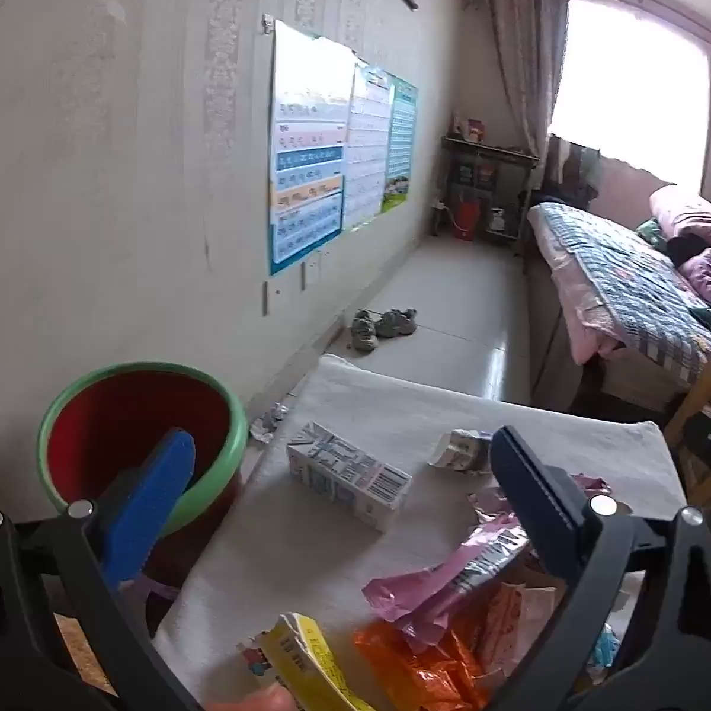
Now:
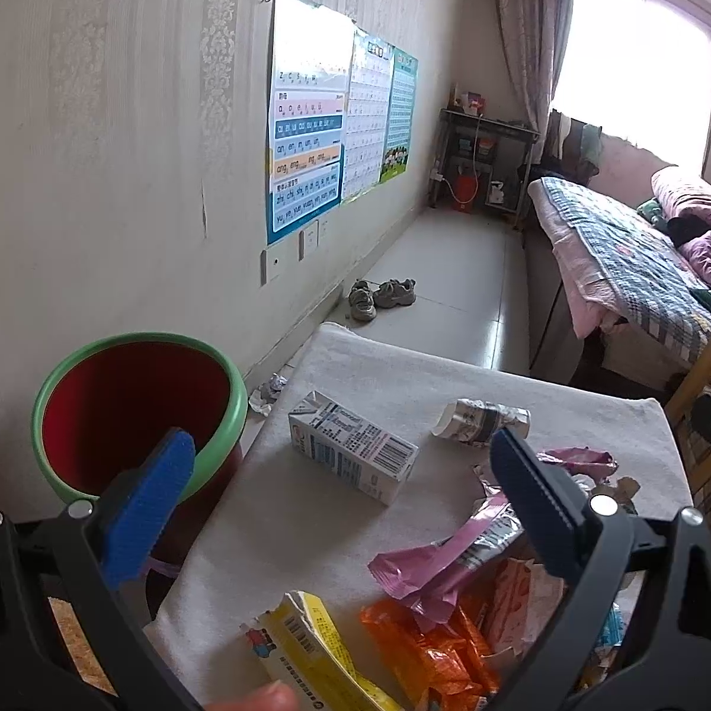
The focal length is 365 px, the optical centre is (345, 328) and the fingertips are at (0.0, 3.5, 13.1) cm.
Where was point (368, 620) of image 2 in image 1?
[361, 641]
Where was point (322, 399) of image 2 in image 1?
[320, 430]
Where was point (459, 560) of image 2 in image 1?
[450, 585]
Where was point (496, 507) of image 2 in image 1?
[488, 534]
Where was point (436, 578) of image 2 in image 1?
[428, 602]
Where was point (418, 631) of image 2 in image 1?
[409, 652]
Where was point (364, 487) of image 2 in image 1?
[360, 515]
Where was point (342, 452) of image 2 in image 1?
[338, 481]
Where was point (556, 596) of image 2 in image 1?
[546, 618]
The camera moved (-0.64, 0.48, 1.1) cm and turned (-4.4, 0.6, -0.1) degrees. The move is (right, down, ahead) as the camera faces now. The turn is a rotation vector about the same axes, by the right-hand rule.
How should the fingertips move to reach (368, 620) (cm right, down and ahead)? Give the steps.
Match in image 1: (361, 641)
Lens distortion: too large to triangulate
Estimated depth ≈ 17.8 cm
Right of the camera ≈ 1.5 cm
Down from the camera ≈ 18.7 cm
Offset = (right, down, depth) − fingertips = (1.5, 18.7, 17.8) − (0.0, 3.5, 13.1) = (1.5, 15.2, 4.7) cm
If I closed now, would that point be between the fingertips? no
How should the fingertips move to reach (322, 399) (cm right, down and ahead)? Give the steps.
Match in image 1: (320, 430)
Lens distortion: small
Corrected for the turn = (320, 430) rotated by (4.4, -0.6, 0.1) degrees = (316, 400)
Parallax in x = 316 − 322 = -6 px, too small to triangulate
Estimated depth ≈ 31.9 cm
Right of the camera = (x − centre x) × depth ÷ focal length = (322 − 345) × 31.9 ÷ 365 = -2.0 cm
Down from the camera = (y − centre y) × depth ÷ focal length = (399 − 328) × 31.9 ÷ 365 = 6.2 cm
Offset = (right, down, depth) − fingertips = (-2.0, 6.2, 31.9) − (0.0, 3.5, 13.1) = (-2.0, 2.7, 18.8) cm
If I closed now, would that point be between the fingertips? no
